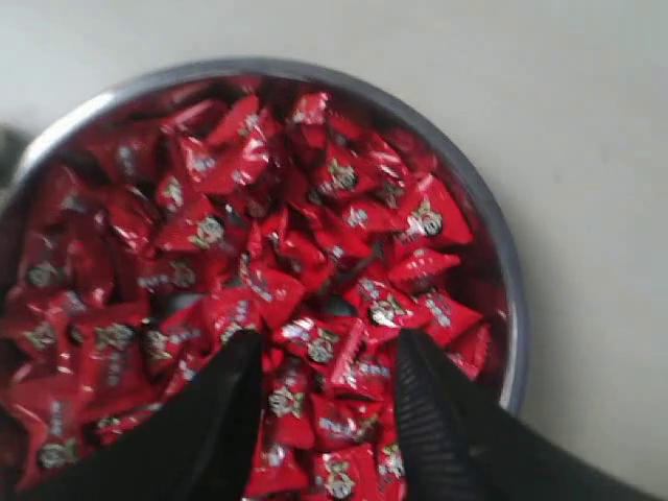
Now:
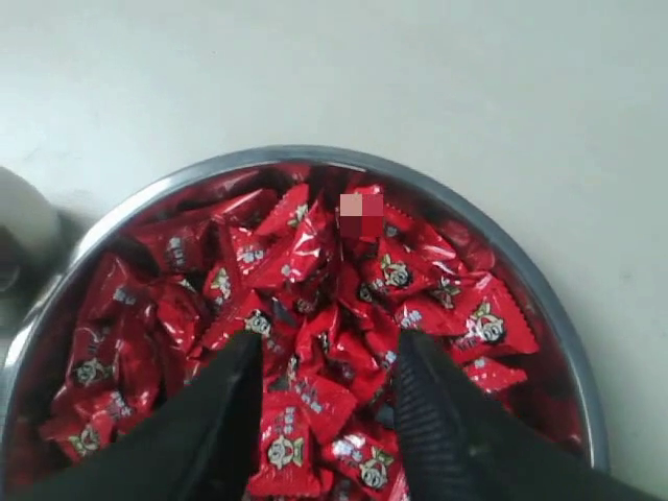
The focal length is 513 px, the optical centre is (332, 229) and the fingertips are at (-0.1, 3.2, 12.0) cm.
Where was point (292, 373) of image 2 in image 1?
[244, 268]
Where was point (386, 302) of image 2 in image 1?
[334, 203]
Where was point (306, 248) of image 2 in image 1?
[257, 157]
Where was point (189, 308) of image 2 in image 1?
[141, 214]
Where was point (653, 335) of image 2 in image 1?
[577, 227]
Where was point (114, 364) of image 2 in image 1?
[67, 267]
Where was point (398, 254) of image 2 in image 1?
[345, 159]
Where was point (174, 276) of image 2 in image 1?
[125, 184]
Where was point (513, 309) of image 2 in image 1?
[451, 206]
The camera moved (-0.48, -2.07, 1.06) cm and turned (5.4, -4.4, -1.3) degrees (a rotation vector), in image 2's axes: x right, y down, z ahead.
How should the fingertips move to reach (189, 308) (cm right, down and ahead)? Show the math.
In image 1: (141, 214)
Lens distortion: small
Without the rotation = (141, 214) rotated by (-5.4, 4.4, 1.3) degrees = (184, 258)
Shift in y = 258 − 308 = -50 px
Pixels from centre = 258 − 229 = 29 px
Depth = (focal length × move down − pixels from centre × move ahead) ÷ shift = (513 × (-2.07) − 29 × 1.06) ÷ (-50) = (-1061.91 − 30.74) ÷ (-50) = -1092.65 ÷ (-50) = 21.9 cm
Right of the camera = (x − centre x) × depth ÷ focal length = (189 − 332) × 21.9 ÷ 513 = -6.1 cm
Down from the camera = (y − centre y) × depth ÷ focal length = (308 − 229) × 21.9 ÷ 513 = 3.4 cm
Offset = (right, down, depth) − fingertips = (-6.1, 3.4, 21.9) − (-0.1, 3.2, 12.0) = (-6.0, 0.2, 9.9) cm
If I closed now, would that point be between the fingertips? no
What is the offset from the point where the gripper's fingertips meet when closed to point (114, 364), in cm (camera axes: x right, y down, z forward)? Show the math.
In image 1: (67, 267)
Lens distortion: small
Without the rotation = (67, 267) rotated by (-5.4, 4.4, 1.3) degrees = (111, 308)
Shift in y = 308 − 364 = -56 px
Pixels from centre = 308 − 229 = 79 px
Depth = (focal length × move down − pixels from centre × move ahead) ÷ shift = (513 × (-2.07) − 79 × 1.06) ÷ (-56) = (-1061.91 − 83.74) ÷ (-56) = -1145.65 ÷ (-56) = 20.5 cm
Right of the camera = (x − centre x) × depth ÷ focal length = (114 − 332) × 20.5 ÷ 513 = -8.7 cm
Down from the camera = (y − centre y) × depth ÷ focal length = (364 − 229) × 20.5 ÷ 513 = 5.4 cm
Offset = (right, down, depth) − fingertips = (-8.7, 5.4, 20.5) − (-0.1, 3.2, 12.0) = (-8.6, 2.2, 8.5) cm
If I closed now, would that point be between the fingertips? no
